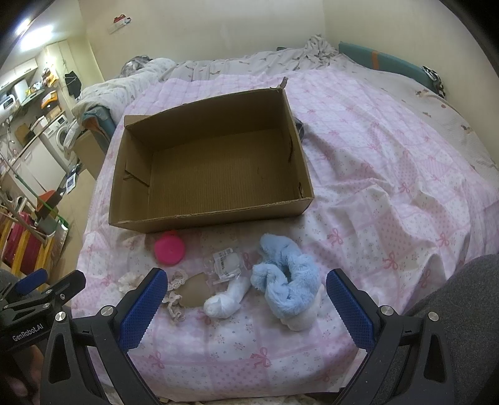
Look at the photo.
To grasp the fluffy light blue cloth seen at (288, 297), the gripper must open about 65 mm.
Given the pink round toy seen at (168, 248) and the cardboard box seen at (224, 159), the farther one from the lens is the cardboard box.
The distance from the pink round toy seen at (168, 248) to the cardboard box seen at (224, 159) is 182 mm.
